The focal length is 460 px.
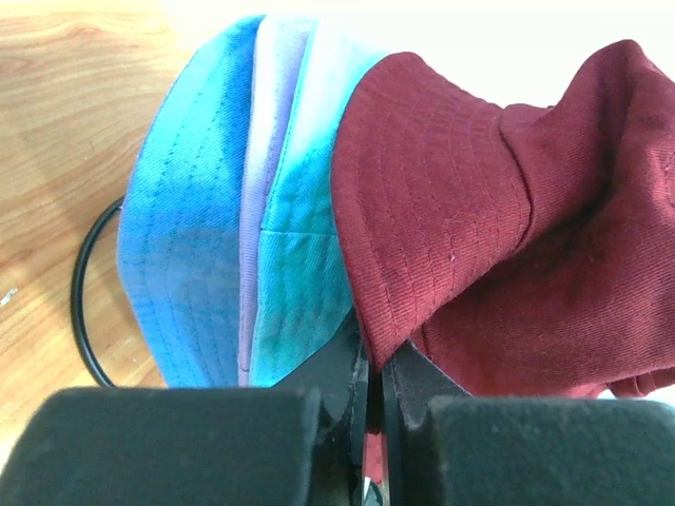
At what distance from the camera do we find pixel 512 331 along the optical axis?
0.12 meters

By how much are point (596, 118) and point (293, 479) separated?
0.13 m

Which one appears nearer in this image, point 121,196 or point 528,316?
point 528,316

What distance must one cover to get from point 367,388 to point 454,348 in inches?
2.10

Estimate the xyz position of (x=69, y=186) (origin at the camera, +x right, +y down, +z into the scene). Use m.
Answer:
(-0.135, -0.034, 0.242)

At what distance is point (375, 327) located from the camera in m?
0.10

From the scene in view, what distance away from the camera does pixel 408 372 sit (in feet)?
0.28

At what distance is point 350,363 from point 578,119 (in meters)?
0.10

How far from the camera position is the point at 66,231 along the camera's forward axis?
0.24 metres

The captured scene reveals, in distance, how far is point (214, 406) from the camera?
3.5 cm

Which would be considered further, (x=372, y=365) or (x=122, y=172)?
(x=122, y=172)

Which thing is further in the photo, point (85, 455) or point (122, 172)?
point (122, 172)

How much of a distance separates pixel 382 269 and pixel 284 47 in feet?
0.23

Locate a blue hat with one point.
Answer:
(175,233)

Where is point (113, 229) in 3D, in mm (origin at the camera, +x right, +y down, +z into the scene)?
(-124, -13, 263)

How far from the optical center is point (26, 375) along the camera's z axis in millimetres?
216

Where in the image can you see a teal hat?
[303, 265]

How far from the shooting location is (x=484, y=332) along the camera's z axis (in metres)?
0.13

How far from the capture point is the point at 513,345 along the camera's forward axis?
124mm

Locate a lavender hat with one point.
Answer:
(258, 211)
